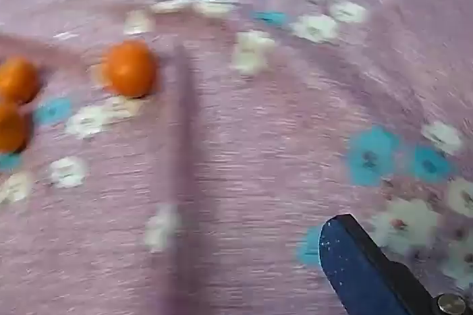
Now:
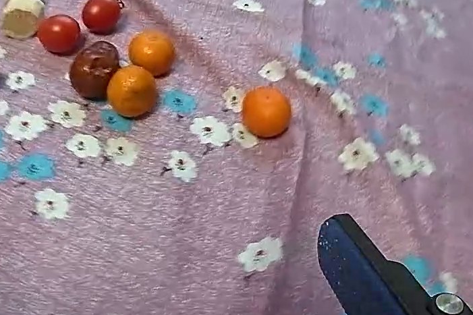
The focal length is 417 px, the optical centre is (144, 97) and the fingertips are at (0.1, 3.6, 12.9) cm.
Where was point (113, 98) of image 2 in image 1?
out of view
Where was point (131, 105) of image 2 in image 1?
[4, 141]
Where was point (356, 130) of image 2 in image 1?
[238, 26]
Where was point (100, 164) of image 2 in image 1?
[0, 210]
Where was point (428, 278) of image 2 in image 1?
[401, 144]
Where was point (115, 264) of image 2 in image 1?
[33, 299]
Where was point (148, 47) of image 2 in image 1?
[5, 79]
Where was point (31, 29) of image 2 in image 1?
out of view
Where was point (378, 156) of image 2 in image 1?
[278, 36]
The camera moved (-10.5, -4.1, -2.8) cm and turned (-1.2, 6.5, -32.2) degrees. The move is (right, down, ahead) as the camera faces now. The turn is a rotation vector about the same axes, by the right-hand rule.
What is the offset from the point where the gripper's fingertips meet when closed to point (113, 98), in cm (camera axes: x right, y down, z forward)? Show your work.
In image 1: out of view, so can't triangulate
Depth ≈ 26.5 cm
Right of the camera = (x - centre x) * depth / focal length = (113 - 144) * 26.5 / 417 = -2.0 cm
Down from the camera = (y - centre y) * depth / focal length = (98 - 97) * 26.5 / 417 = 0.1 cm
From the fingertips = (right, down, depth) - fingertips = (-2.0, 0.1, 26.5) - (0.1, 3.6, 12.9) = (-2.1, -3.5, 13.6) cm
Between the fingers? no
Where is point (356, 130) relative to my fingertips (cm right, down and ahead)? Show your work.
In image 1: (238, 26)
Lens distortion: too large to triangulate
Depth ≈ 26.1 cm
Right of the camera ≈ 14.6 cm
Down from the camera ≈ 2.3 cm
From the fingertips = (right, down, depth) - fingertips = (14.6, 2.3, 26.1) - (0.1, 3.6, 12.9) = (14.5, -1.3, 13.2) cm
Between the fingers? no
